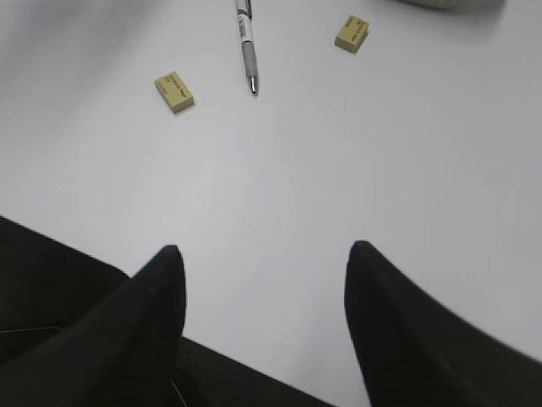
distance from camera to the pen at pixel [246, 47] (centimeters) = 38.6
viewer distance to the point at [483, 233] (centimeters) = 33.7
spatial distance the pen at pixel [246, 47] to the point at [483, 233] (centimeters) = 26.1
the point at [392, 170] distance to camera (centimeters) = 35.5
